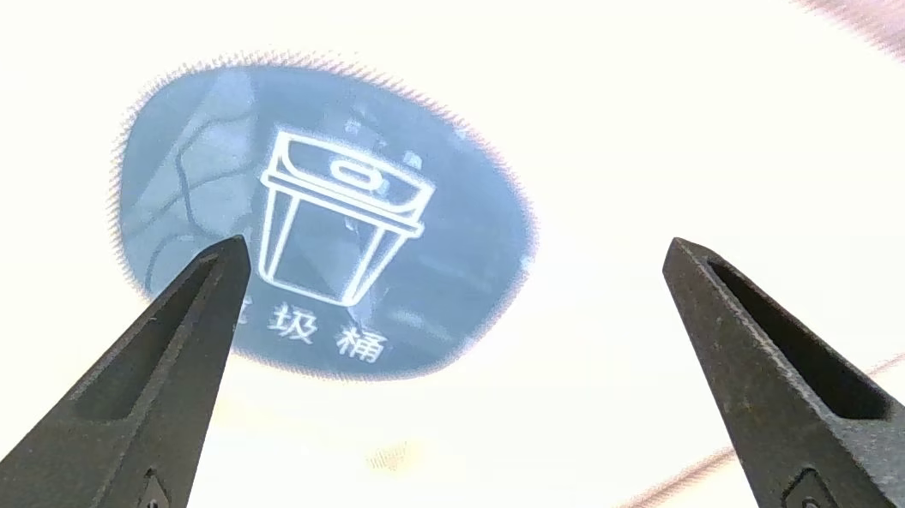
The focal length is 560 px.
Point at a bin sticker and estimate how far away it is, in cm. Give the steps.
Position in the image: (325, 219)
Edges: (119, 155), (519, 288)
Span in the image = √((519 − 119)² + (288 − 155)²) = 422 px
Real span ≈ 9.8 cm
Depth = focal length × real span / span in the image = 560 × 9.8 / 422 = 13.0 cm
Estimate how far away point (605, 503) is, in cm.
21.9
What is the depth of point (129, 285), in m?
0.141
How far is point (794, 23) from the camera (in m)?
0.095
